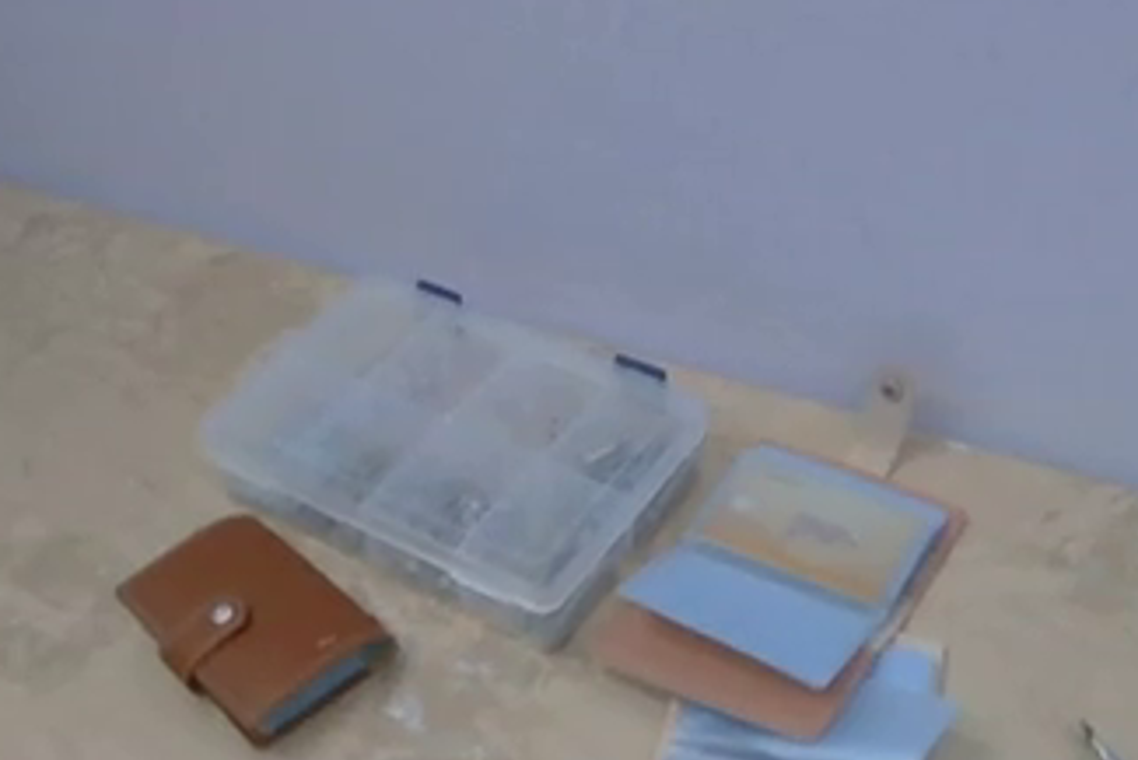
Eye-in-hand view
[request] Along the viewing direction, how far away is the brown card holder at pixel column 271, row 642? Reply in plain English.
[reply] The depth is 637 mm.
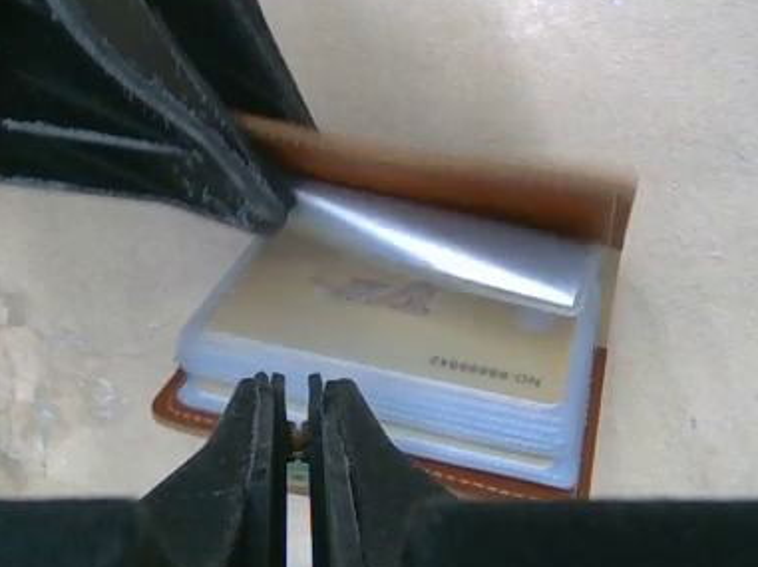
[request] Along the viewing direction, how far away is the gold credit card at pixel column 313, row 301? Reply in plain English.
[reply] The depth is 208 mm.
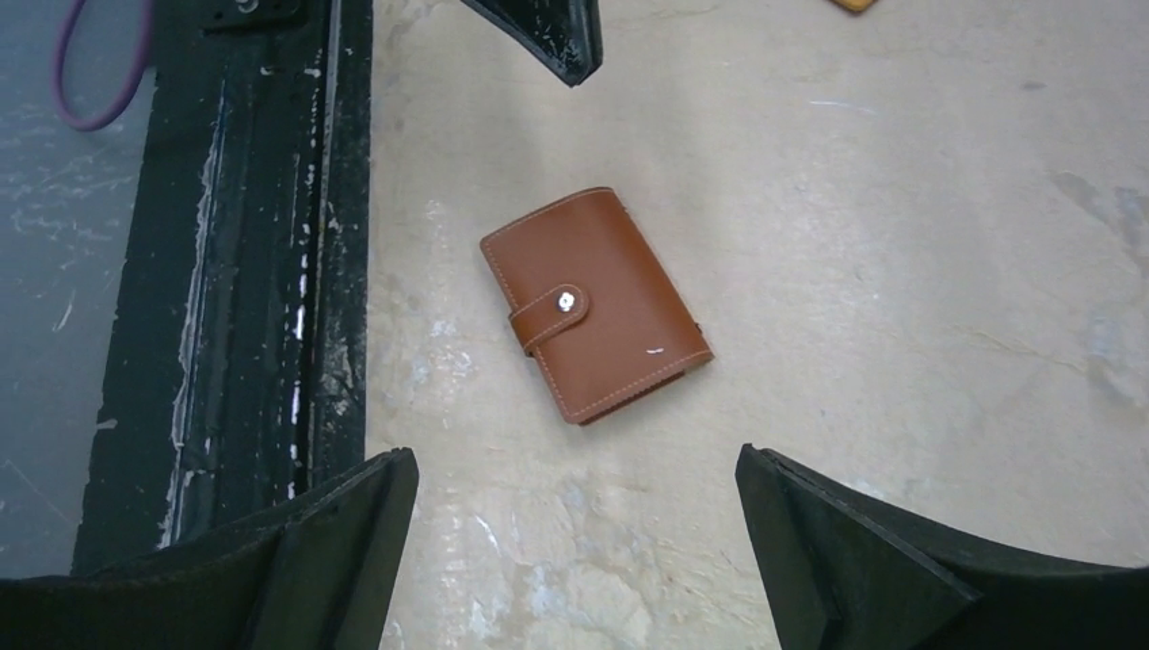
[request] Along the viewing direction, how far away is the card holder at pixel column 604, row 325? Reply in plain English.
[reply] The depth is 275 mm.
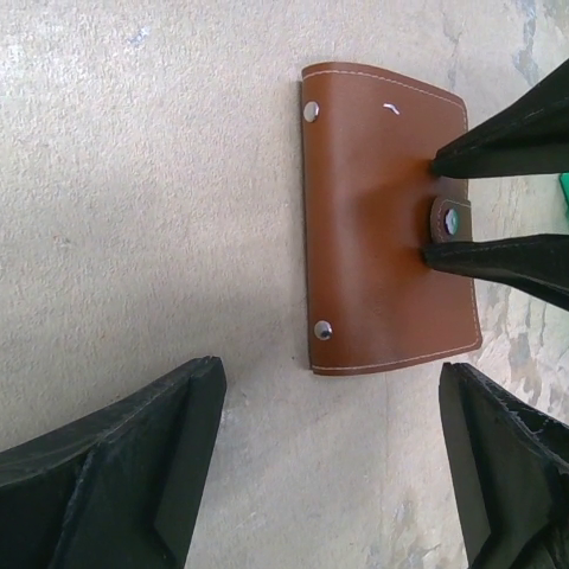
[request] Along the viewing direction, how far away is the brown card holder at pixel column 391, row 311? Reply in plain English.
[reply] The depth is 176 mm.
